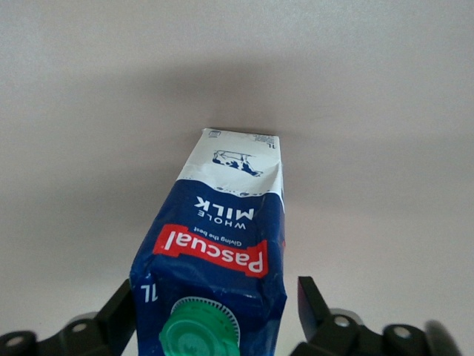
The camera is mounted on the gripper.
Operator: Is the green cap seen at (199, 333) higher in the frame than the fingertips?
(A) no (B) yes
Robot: (A)
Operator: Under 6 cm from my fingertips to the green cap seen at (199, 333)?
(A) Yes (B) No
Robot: (A)
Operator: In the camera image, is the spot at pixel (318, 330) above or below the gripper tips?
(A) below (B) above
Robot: (A)
